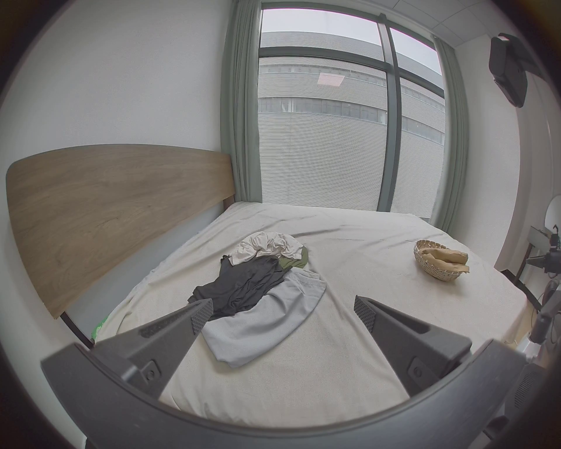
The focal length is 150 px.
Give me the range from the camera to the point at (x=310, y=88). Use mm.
Approximately 1141mm.

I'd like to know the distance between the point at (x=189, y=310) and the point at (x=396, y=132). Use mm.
1869mm

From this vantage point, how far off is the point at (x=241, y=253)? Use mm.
552mm.

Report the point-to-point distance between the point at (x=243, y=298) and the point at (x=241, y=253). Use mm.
Roughly 201mm in a straight line.

